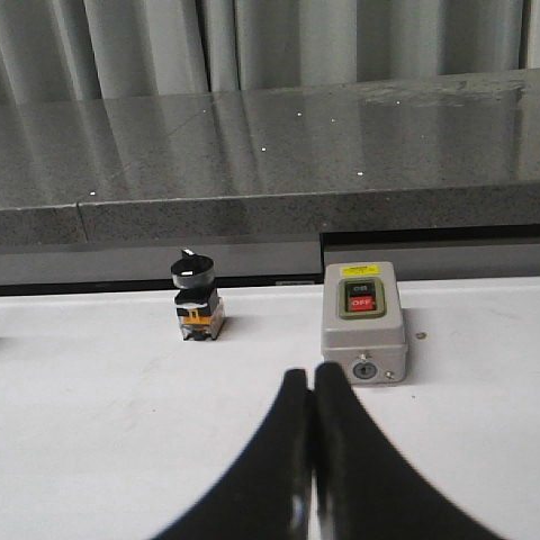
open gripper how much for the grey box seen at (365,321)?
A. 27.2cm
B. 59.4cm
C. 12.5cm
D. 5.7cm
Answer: D.
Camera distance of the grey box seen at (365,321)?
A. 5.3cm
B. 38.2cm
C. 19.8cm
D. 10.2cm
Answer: B.
